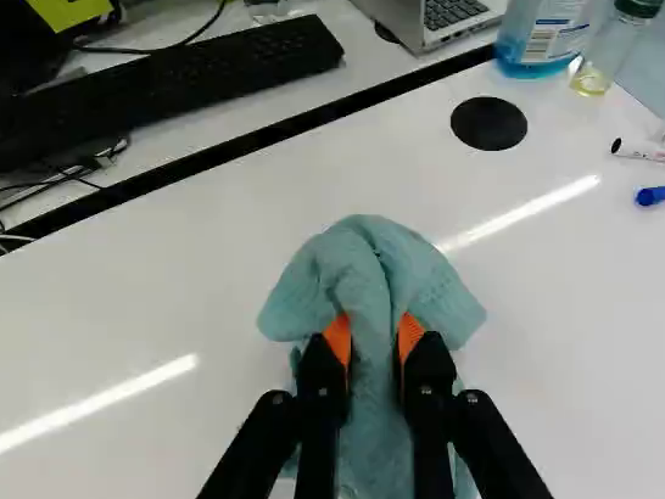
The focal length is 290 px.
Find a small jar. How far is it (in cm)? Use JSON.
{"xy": [637, 1], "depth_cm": 26.7}
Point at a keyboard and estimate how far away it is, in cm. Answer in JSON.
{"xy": [45, 123], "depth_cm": 33.3}
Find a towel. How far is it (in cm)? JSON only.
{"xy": [369, 268], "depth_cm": 13.6}
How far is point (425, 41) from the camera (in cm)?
37.5
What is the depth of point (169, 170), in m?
0.34
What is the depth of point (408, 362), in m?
0.12
